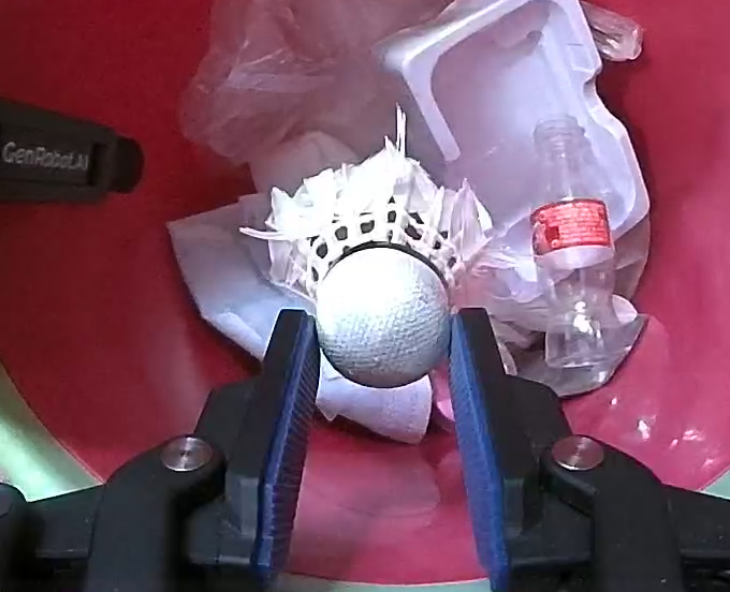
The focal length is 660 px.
Please report the distance between the lens and the surface at (x=205, y=488). (in metres) 0.082
distance camera the surface at (x=246, y=570)
(in metres) 0.074
Distance of the surface at (x=193, y=14) from camera < 0.5 m? (Y/N) Y.
How far away does the surface at (x=594, y=178) sit from the point where this was shot? (in metres) 0.248
What's the depth to the surface at (x=575, y=546)? (in metres) 0.075
Estimate the distance between the camera and the surface at (x=597, y=219). (in metres) 0.244
What's the camera depth reading for the surface at (x=636, y=356)? (in metres) 0.236
